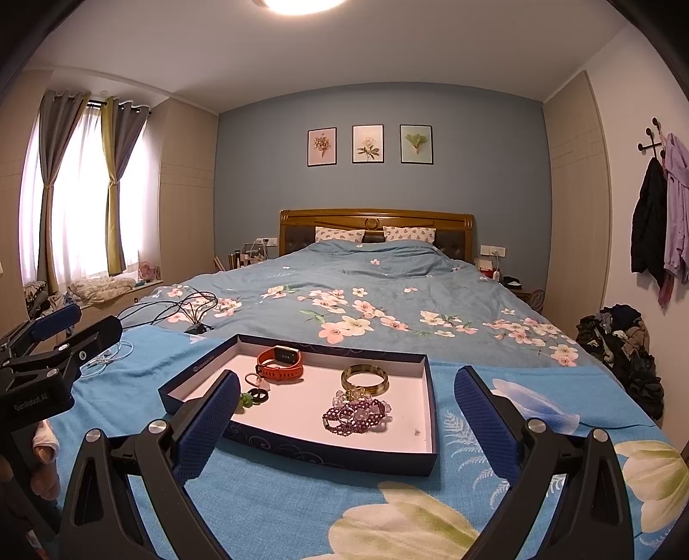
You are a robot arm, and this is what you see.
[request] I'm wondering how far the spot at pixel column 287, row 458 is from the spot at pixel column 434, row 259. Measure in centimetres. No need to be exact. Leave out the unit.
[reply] 176
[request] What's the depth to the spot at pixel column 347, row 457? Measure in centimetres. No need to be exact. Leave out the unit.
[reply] 19
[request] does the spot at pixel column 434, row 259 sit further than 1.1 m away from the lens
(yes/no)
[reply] yes
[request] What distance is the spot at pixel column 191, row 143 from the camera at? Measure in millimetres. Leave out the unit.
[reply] 2118
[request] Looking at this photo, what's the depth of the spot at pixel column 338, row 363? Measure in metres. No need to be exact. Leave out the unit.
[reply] 0.37
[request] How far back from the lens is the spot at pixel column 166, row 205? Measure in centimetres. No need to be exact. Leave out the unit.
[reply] 201
